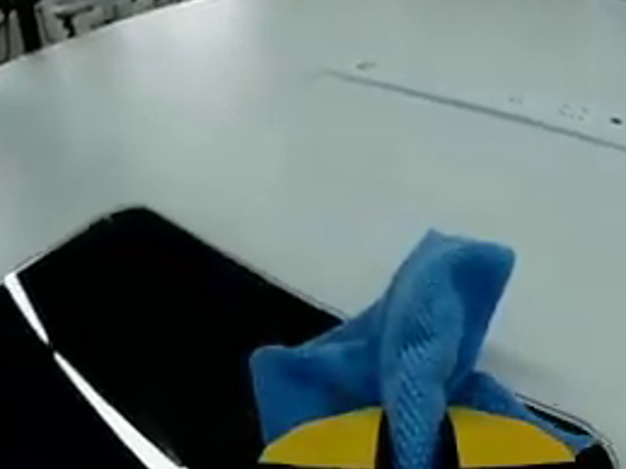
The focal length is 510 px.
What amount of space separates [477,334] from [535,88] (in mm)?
275

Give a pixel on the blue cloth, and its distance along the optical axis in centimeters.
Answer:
(404, 344), 11.8 centimeters

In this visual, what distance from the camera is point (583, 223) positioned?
0.669 ft

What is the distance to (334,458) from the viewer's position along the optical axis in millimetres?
87

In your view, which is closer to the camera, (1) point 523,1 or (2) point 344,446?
(2) point 344,446

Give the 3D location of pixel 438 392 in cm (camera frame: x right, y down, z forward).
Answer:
(2.7, 3.5, 10.7)

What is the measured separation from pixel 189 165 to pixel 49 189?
8.9 cm

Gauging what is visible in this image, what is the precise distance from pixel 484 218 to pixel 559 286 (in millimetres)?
52

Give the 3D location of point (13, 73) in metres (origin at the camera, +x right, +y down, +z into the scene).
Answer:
(-0.375, -0.182, 0.526)

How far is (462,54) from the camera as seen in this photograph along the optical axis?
1.341 feet

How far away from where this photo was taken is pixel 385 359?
0.119 metres

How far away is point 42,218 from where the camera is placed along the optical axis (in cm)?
24.8

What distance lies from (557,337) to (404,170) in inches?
4.92

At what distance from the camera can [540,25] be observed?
1.642 ft

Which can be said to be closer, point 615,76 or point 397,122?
point 397,122

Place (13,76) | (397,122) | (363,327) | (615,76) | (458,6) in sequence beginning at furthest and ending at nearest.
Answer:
(458,6) > (13,76) > (615,76) > (397,122) > (363,327)

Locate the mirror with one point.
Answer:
(71, 392)

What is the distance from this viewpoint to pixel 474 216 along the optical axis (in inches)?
8.55

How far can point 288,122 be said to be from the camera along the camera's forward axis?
1.037 feet
